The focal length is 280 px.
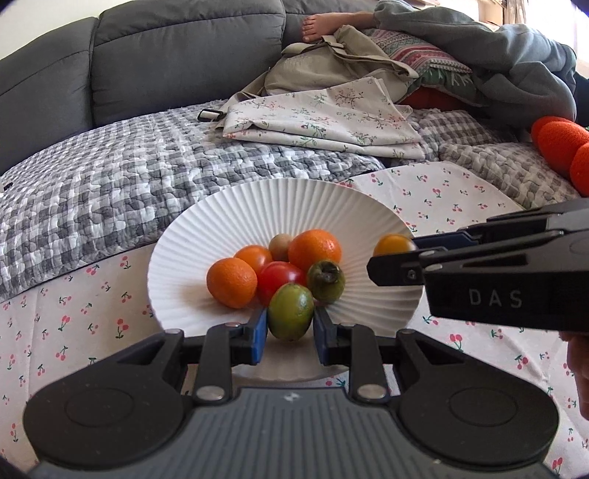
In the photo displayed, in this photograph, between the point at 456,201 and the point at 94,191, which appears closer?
the point at 94,191

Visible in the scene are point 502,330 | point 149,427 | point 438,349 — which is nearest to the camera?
point 149,427

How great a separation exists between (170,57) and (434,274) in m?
0.793

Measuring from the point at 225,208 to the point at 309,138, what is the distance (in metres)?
0.170

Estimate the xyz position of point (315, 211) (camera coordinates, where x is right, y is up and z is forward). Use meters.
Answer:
(0.025, 0.036, 0.275)

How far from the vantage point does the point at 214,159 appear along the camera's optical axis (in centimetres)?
32.1

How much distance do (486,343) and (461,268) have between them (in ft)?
0.517

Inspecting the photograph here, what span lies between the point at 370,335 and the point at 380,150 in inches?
13.60

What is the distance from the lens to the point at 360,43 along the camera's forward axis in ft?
1.713

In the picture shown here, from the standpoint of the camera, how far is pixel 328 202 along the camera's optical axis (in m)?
0.276

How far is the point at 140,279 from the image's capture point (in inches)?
9.26

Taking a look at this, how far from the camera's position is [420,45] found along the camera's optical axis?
464 millimetres

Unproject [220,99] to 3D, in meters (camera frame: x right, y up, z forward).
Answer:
(-0.191, 0.400, 0.648)

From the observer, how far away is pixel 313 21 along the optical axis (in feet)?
1.858

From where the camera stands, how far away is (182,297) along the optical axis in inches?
7.35

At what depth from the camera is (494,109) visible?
49.5cm

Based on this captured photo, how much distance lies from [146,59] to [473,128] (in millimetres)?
843

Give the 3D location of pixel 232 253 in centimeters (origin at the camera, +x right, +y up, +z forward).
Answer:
(-5.2, -0.5, 24.4)

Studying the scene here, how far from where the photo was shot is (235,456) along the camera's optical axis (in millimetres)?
41

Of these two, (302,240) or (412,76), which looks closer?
(302,240)

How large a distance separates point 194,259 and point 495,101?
0.748 metres

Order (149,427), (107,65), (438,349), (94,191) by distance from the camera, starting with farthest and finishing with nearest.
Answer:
(107,65)
(94,191)
(438,349)
(149,427)

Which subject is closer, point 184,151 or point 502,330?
point 502,330
